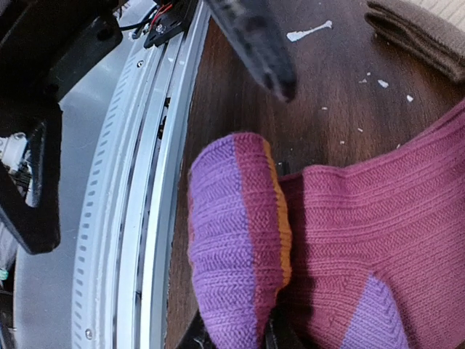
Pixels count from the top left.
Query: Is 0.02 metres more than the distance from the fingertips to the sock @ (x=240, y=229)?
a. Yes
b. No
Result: b
